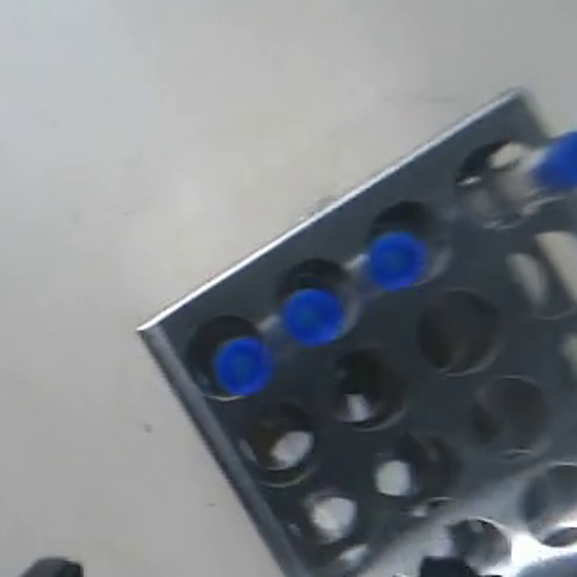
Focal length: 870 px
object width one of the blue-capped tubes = 14 millimeters
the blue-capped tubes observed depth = 184 millimeters
